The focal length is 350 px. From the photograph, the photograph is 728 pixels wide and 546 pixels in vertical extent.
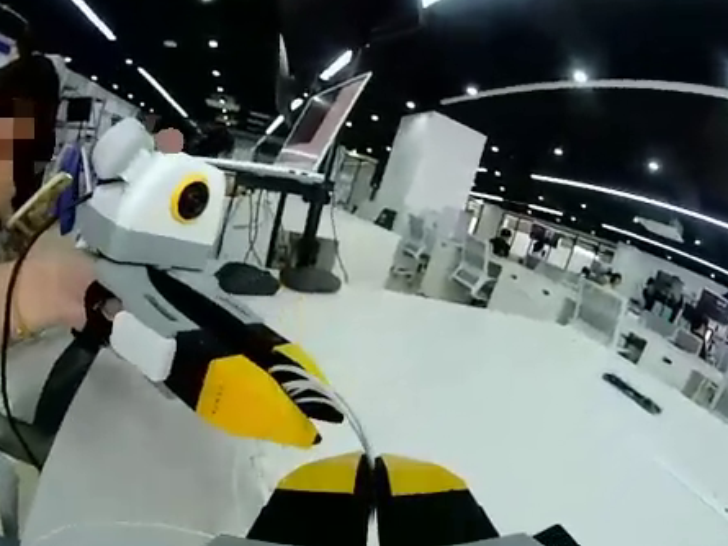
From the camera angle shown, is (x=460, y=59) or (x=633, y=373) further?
(x=460, y=59)

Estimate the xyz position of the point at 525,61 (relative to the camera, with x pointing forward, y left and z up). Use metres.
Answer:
(2.717, -1.580, 2.172)

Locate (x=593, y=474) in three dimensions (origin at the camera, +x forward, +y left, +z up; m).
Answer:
(0.236, -0.222, -0.188)

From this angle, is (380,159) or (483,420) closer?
(483,420)

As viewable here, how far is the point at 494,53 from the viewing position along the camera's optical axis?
2.83 m

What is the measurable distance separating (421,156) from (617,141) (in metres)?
2.77

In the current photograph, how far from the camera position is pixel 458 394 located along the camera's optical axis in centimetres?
34.5

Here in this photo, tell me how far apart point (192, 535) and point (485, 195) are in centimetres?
604.4

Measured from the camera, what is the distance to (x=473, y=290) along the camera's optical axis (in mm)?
3289

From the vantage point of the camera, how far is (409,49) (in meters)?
3.41

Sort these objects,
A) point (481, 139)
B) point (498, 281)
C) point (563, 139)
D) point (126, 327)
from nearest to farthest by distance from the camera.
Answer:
point (126, 327) → point (498, 281) → point (563, 139) → point (481, 139)

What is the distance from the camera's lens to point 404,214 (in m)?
4.81

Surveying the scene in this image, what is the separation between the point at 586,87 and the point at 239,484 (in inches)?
146.32

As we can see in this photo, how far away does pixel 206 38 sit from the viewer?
352.0cm

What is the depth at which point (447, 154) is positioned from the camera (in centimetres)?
490.3

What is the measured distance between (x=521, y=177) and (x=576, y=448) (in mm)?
5876

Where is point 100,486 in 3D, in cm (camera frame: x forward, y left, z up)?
(11.5, 14.1, -10.6)

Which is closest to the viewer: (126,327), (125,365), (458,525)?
(458,525)

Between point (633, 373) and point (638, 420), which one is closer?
point (638, 420)

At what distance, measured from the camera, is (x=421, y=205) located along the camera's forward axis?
16.036 ft

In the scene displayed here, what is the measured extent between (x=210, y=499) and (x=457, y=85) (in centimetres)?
469.3

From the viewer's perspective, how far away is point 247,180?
685mm

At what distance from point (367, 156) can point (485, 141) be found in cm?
197.8
